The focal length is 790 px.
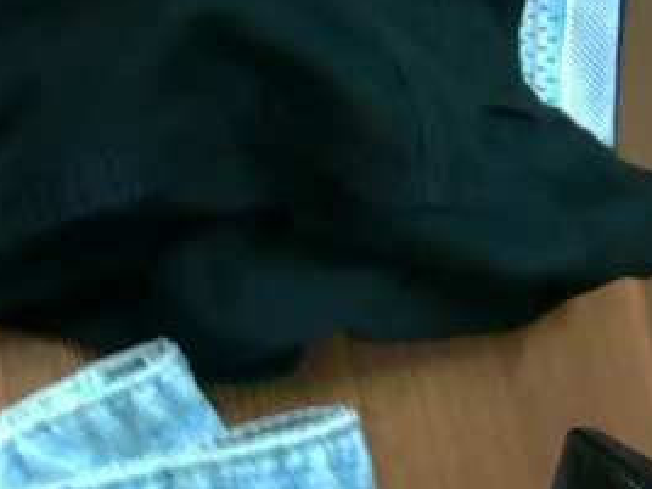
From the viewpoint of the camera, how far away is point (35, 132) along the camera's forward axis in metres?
0.15

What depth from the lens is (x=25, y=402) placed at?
0.653 feet

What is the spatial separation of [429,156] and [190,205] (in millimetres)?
70

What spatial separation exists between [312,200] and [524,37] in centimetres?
15.7

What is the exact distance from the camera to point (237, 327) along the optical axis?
19.5cm

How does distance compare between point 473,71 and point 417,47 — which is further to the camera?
point 473,71

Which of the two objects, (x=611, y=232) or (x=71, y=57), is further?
(x=611, y=232)

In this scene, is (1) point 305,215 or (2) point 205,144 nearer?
(2) point 205,144

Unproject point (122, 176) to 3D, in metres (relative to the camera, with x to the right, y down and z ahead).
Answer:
(-0.041, -0.014, 0.156)

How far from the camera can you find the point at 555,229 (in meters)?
0.24

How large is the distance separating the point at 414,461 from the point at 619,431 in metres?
0.12

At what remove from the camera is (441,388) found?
0.994 ft

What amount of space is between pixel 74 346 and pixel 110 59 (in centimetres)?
9.2

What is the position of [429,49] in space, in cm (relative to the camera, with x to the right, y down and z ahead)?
(3.0, -6.0, 24.7)

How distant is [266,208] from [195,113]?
41 mm

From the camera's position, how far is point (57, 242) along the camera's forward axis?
0.16m

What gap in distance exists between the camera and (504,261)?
9.06 inches

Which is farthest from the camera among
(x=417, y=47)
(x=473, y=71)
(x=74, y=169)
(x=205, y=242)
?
(x=473, y=71)

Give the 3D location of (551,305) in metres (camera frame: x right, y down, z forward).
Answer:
(0.074, 0.020, 0.287)

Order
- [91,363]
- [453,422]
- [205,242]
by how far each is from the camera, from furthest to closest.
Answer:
[453,422]
[91,363]
[205,242]

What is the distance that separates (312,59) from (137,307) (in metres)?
0.07

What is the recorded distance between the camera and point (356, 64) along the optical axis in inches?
7.42

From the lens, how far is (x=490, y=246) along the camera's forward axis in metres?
0.23
